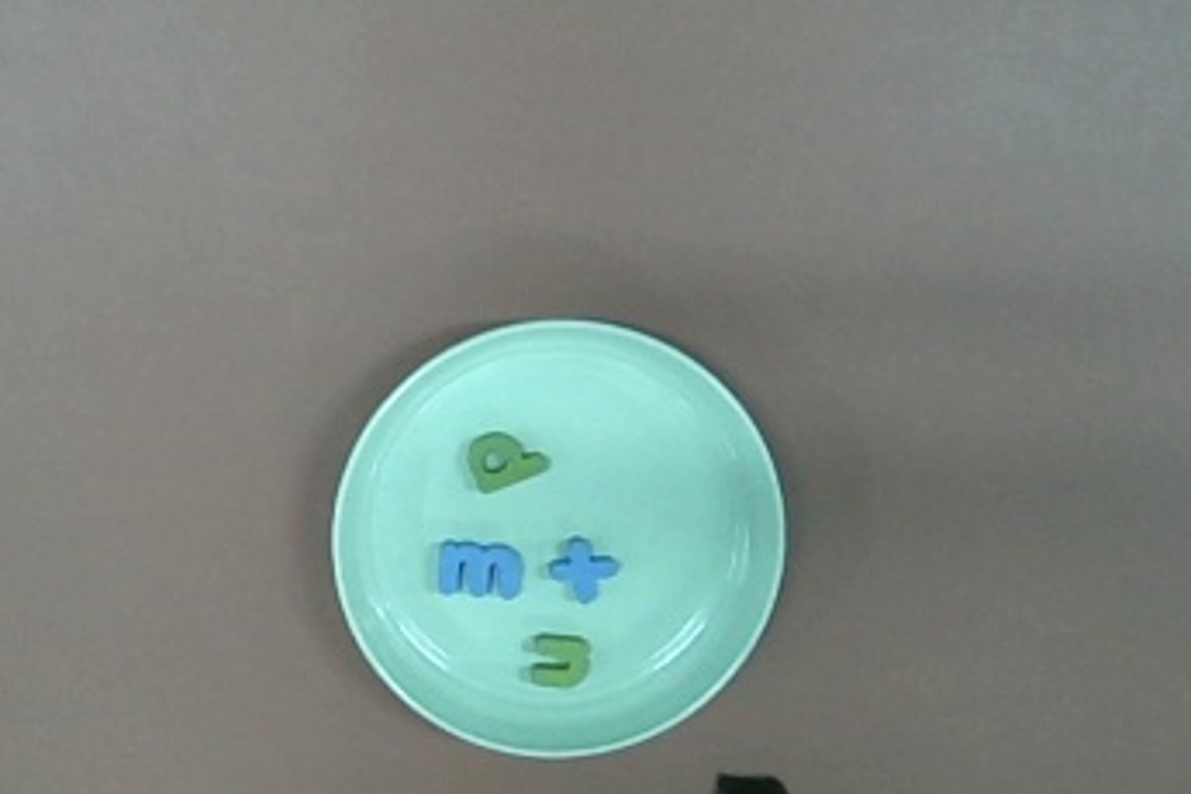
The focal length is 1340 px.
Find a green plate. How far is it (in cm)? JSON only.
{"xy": [564, 536], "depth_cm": 61.3}
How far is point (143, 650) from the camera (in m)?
0.625
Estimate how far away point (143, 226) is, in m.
0.597
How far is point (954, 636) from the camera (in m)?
0.627
